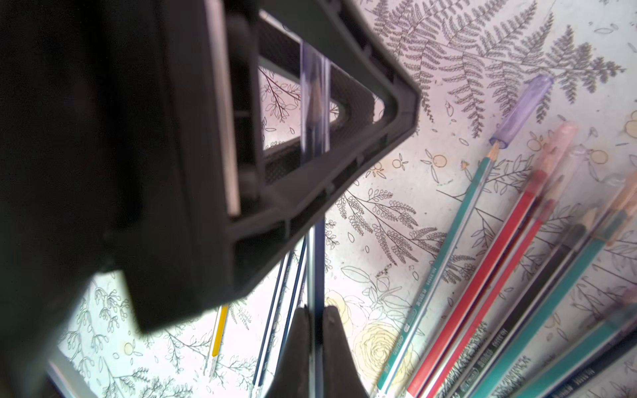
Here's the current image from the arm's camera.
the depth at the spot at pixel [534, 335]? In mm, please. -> 128 mm
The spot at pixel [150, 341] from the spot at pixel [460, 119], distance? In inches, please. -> 11 in
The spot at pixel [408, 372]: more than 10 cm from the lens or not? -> yes
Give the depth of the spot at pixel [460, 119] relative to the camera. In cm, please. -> 15 cm
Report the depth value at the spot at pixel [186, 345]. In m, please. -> 0.18 m
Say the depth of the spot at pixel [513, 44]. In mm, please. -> 148 mm
